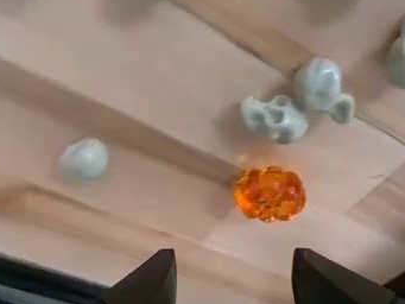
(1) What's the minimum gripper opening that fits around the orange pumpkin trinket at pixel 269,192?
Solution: About 0.9in.
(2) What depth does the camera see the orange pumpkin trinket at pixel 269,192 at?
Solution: About 4.8in.
